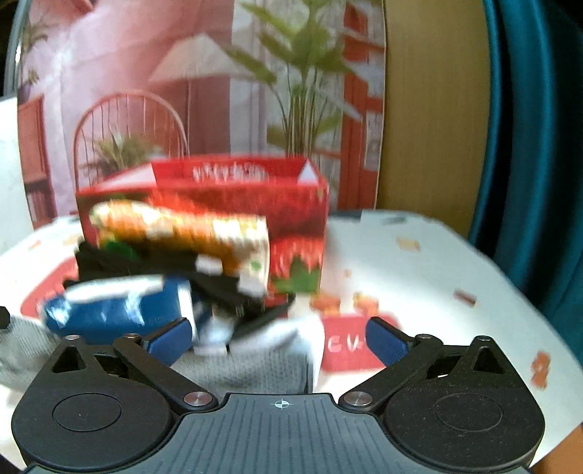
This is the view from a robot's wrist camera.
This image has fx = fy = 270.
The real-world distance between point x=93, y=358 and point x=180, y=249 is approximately 7 inches.
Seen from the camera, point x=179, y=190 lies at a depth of 10 inches.
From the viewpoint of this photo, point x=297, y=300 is 12 inches away.
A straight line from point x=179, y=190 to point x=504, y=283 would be 19 inches long.
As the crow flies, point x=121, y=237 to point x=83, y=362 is 7 inches.
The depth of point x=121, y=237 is 8 inches.
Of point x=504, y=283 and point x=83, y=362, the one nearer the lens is point x=83, y=362.
